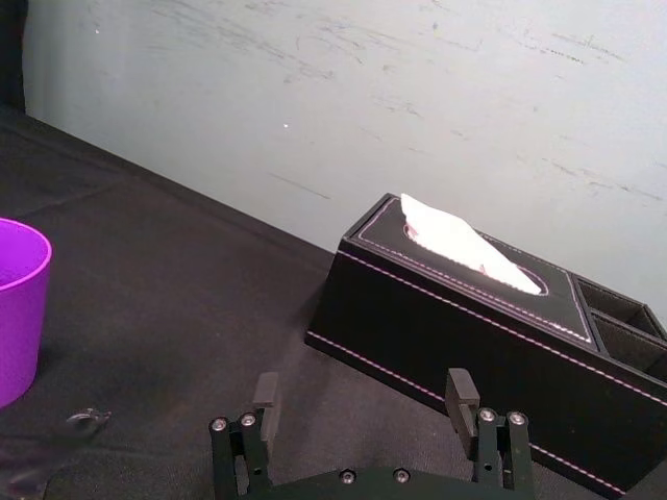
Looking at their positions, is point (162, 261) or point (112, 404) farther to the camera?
point (162, 261)

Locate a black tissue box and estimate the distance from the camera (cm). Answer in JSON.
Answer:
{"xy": [469, 314], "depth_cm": 25.6}

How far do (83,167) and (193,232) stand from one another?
0.16 metres

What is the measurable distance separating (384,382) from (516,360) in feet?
0.31

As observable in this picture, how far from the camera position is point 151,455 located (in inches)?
8.16

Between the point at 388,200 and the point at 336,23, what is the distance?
38.0 cm

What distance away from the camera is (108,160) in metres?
0.47

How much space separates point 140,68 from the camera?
2.409ft

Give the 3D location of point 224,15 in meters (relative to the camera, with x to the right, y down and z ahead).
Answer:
(-0.180, -0.384, 0.647)

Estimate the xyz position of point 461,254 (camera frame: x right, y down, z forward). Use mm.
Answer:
(89, -1, 295)

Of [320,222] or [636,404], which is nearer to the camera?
[636,404]

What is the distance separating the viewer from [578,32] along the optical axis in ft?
1.66

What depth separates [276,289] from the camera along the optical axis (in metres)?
0.36

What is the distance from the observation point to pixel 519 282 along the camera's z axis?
0.29m

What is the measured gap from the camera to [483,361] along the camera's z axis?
26.5cm

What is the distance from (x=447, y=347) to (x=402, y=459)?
0.08 meters

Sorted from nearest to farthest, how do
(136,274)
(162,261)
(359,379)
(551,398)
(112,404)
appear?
(112,404) → (551,398) → (359,379) → (136,274) → (162,261)

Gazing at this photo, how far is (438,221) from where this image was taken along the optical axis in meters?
0.31

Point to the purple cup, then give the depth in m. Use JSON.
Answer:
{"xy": [16, 302], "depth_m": 0.173}
